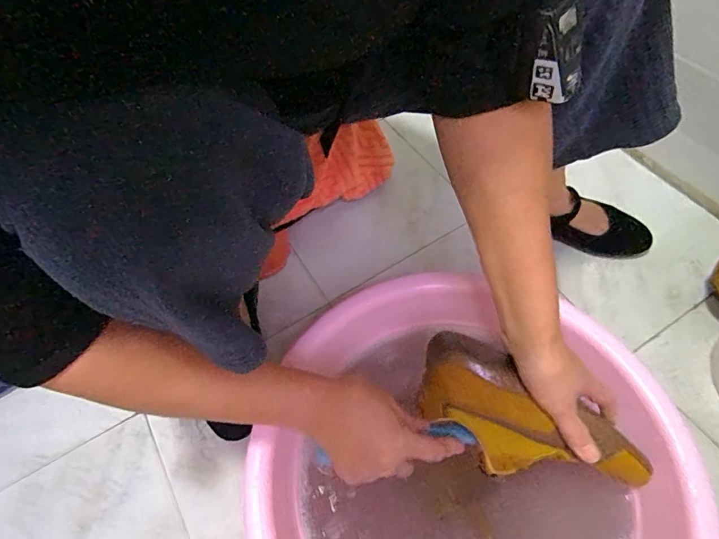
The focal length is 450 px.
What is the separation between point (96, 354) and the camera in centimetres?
31.5

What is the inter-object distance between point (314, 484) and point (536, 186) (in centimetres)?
39.0

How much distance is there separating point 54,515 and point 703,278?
3.095 feet

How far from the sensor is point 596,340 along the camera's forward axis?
19.43 inches

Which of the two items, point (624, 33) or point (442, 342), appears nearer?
point (624, 33)

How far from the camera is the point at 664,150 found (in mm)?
726

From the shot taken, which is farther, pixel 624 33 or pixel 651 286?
pixel 651 286

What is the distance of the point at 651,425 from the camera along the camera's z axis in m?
0.451

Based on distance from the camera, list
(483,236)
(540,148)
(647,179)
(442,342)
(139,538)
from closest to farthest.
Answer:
(540,148) → (483,236) → (442,342) → (139,538) → (647,179)

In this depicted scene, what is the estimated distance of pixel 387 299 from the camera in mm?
510

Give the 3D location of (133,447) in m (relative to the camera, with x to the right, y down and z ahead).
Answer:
(-0.303, 0.239, 0.599)

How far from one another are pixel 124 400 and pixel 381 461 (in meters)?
0.217

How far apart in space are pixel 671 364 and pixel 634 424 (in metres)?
0.203

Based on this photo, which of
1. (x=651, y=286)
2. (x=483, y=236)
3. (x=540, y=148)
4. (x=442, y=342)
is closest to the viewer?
(x=540, y=148)

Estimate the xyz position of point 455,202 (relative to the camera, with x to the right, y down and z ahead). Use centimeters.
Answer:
(16.3, -11.5, 75.9)

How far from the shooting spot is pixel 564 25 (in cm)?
24.6

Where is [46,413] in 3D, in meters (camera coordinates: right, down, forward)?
(-0.439, 0.201, 0.622)

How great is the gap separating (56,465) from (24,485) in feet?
0.134

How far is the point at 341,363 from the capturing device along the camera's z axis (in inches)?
21.31

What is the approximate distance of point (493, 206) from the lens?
360mm

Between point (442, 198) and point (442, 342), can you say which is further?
point (442, 198)

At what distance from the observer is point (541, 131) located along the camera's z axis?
1.085 feet

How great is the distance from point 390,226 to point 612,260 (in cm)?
34.4
